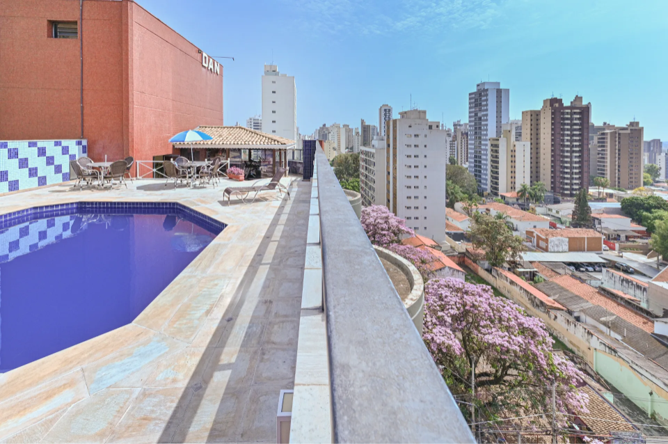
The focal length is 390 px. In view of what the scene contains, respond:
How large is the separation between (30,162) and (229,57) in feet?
57.4

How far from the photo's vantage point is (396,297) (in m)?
0.77

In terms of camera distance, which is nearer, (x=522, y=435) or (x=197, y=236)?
(x=197, y=236)

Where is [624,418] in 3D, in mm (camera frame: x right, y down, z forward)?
(10514, 7114, 14164)

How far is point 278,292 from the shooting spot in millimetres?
3895

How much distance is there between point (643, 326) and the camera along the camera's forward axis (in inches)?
914

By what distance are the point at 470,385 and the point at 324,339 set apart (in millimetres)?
9385

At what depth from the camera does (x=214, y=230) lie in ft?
24.0

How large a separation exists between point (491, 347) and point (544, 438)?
120 inches

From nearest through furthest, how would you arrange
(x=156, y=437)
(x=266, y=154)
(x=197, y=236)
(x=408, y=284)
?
(x=156, y=437)
(x=408, y=284)
(x=197, y=236)
(x=266, y=154)

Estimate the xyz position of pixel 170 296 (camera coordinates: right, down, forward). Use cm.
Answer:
(-160, 73, 384)

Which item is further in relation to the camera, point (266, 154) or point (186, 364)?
point (266, 154)

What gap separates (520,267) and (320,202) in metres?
37.9

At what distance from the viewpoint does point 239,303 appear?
3.68m

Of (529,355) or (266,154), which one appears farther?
(266,154)

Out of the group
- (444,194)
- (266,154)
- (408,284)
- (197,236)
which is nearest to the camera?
(408,284)

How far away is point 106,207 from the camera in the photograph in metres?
9.32

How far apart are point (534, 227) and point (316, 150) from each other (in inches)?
2118

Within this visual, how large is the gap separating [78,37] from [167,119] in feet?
13.9

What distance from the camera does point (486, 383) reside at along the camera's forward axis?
33.3 ft

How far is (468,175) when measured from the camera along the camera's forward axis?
73000mm

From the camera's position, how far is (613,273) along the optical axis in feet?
108

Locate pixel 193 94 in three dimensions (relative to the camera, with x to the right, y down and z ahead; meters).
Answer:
(-7.29, -6.60, 20.34)
